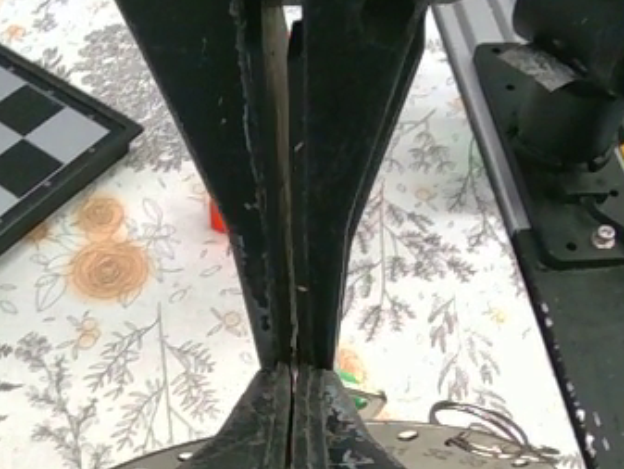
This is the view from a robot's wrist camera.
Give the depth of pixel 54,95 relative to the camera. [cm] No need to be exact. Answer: 51
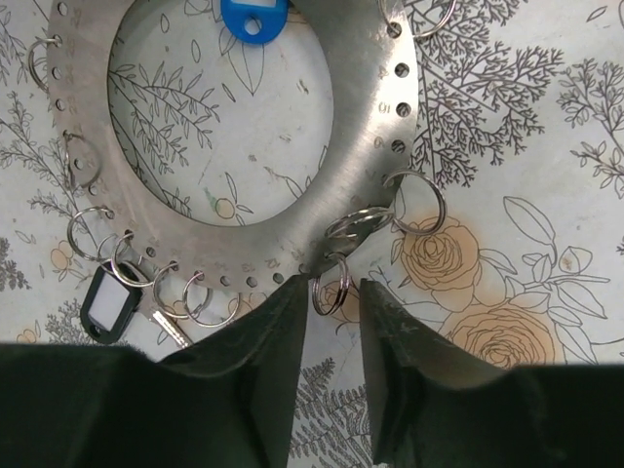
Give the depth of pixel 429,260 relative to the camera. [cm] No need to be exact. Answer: 14
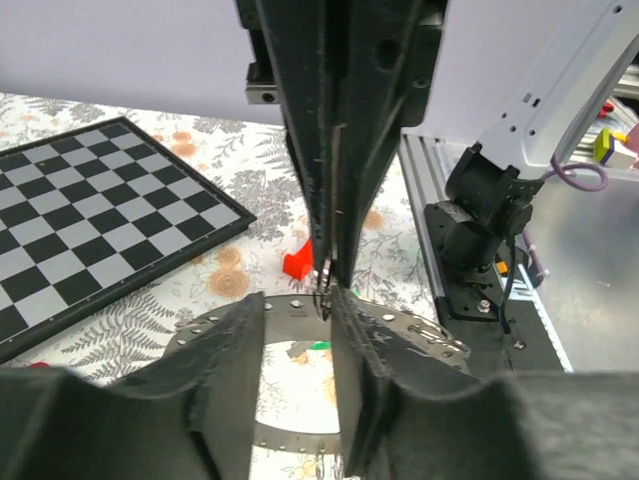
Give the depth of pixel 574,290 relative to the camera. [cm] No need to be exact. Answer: 55
